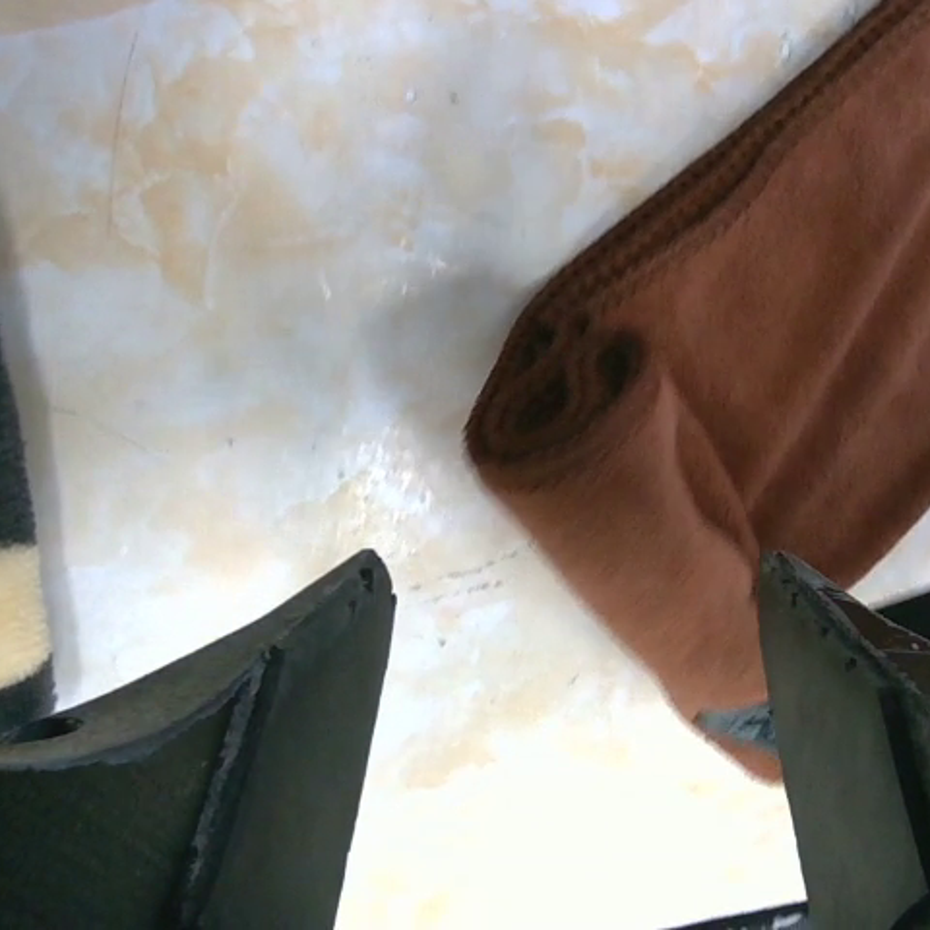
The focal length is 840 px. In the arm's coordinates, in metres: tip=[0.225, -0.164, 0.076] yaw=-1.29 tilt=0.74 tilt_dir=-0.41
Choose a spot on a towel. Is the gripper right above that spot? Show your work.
Towel: pixel (772, 359)
Spot straight below the gripper: (435, 469)
Gap right in the image ~ 0.098 m
Gap up in the image ~ 0.019 m
Image right, in the arm's axes = (cos(yaw), sin(yaw)) = (cos(-1.29), sin(-1.29)) = (0.277, -0.961)
Image up, in the arm's axes = (-sin(yaw), cos(yaw)) = (0.961, 0.277)
Move = gap right * image right + gap up * image up = 0.098 * (0.277, -0.961) + 0.019 * (0.961, 0.277) = (0.045, -0.089) m
Target = tip + move = (0.225, -0.164) + (0.045, -0.089) = (0.270, -0.253) m
Distance to move = sqrt(0.045**2 + (-0.089)**2) = 0.100 m
Lined up (within 0.02 m)? 0.100 >= 0.02, so no
